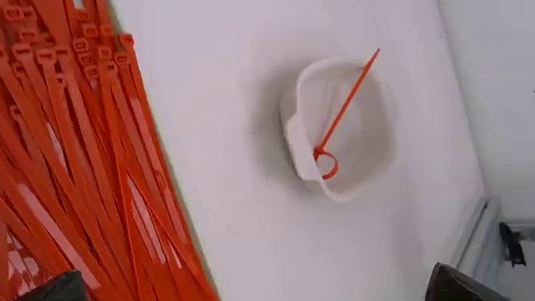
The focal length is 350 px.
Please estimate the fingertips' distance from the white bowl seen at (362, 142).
396mm
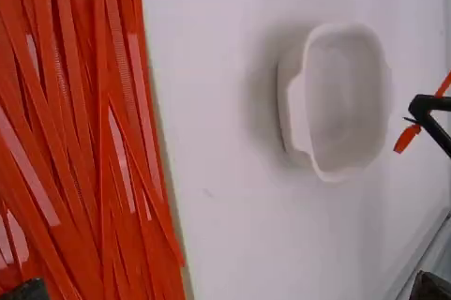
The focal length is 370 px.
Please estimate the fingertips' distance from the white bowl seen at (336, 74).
373mm
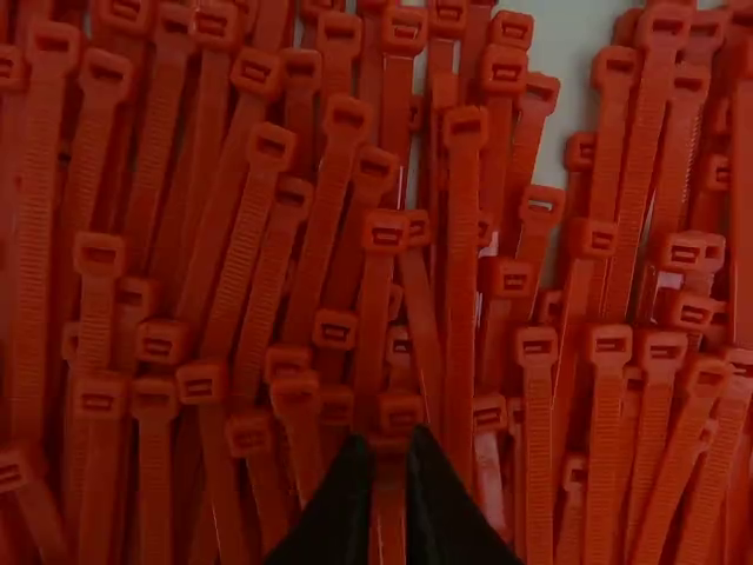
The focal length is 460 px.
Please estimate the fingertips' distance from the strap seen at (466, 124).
70mm
